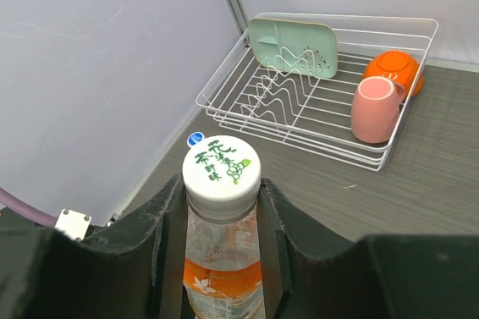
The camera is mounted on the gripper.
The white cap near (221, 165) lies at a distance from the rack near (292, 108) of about 0.637 m.
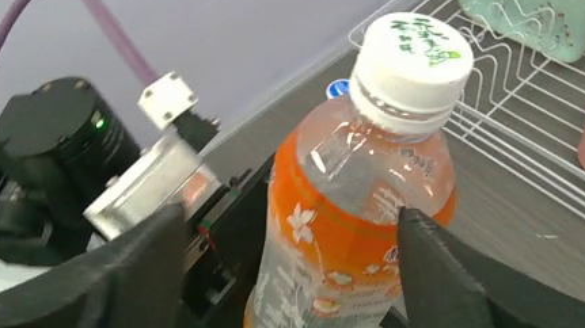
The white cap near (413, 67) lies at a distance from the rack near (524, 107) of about 0.645 m.
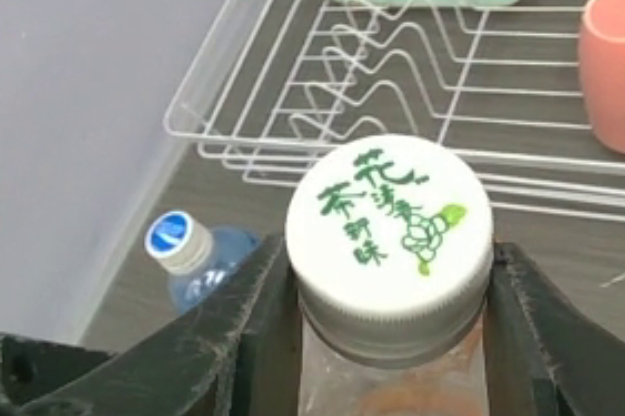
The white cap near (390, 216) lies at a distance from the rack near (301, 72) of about 0.692 m.
